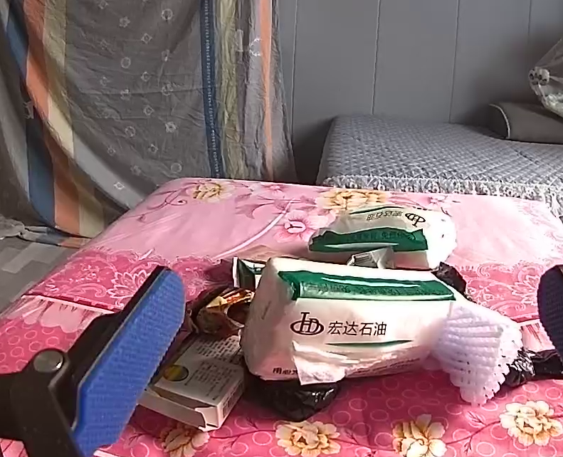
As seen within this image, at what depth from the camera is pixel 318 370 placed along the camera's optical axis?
29.7 cm

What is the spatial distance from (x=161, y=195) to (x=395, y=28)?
160.4 cm

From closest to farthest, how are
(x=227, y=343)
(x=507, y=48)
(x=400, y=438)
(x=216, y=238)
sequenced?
(x=400, y=438) → (x=227, y=343) → (x=216, y=238) → (x=507, y=48)

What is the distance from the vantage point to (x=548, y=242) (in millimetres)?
540

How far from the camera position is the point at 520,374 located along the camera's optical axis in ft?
1.016

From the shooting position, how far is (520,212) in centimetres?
64.5

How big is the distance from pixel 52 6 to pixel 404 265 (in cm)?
180.5

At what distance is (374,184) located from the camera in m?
1.209

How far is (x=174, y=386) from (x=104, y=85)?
1.597m

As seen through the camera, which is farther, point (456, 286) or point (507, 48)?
point (507, 48)

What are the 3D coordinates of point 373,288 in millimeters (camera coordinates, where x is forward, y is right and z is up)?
(317, 66, -45)

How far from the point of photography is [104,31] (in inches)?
60.28

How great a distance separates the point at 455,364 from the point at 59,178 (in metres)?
1.877

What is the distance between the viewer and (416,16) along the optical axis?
1.832 meters

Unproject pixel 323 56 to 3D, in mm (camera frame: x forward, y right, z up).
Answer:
(1969, 188, 816)

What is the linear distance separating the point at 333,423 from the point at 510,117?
1.839m

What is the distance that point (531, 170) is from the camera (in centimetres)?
131.7

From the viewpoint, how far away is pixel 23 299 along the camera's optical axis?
455 millimetres

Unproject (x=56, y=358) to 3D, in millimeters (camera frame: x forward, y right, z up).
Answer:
(81, -48, -29)

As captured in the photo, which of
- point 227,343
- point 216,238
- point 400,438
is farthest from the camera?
point 216,238

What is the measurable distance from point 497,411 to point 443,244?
0.199m

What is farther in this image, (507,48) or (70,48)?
(507,48)

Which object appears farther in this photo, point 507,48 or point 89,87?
point 507,48
